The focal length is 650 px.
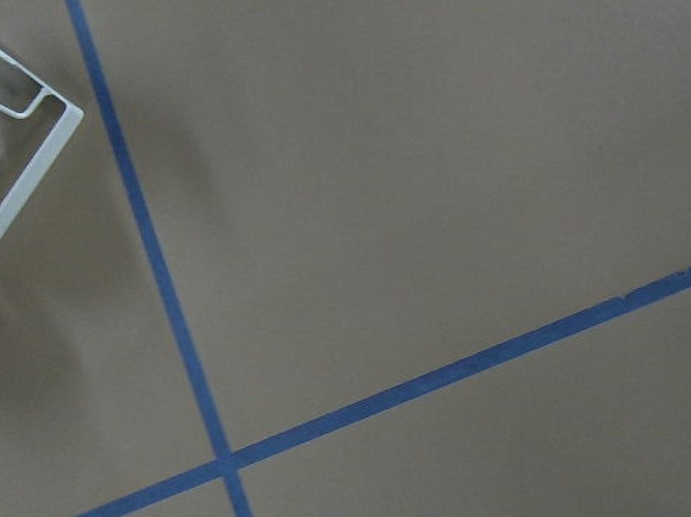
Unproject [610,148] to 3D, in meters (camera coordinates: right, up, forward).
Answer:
(0.140, 0.058, 0.340)

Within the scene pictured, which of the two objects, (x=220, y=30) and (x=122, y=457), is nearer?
(x=122, y=457)

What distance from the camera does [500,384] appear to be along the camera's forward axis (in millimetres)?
333

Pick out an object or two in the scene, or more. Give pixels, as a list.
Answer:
- wire rack (76,115)

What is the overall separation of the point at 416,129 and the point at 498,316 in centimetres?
11.6

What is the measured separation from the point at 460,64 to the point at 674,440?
0.229m

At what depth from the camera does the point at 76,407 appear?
395 millimetres

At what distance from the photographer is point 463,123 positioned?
1.191 ft

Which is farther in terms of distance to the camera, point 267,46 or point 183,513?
point 267,46

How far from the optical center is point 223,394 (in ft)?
1.220

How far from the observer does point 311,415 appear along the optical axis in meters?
0.356

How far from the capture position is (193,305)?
0.386 meters

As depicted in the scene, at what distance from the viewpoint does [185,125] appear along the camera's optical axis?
0.409 meters

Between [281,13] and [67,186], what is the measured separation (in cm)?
17.2

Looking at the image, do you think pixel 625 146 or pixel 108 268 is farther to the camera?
pixel 108 268

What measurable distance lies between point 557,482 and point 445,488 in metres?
0.057

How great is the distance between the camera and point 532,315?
1.099 feet

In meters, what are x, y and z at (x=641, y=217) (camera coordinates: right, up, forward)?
(0.153, 0.021, 0.329)
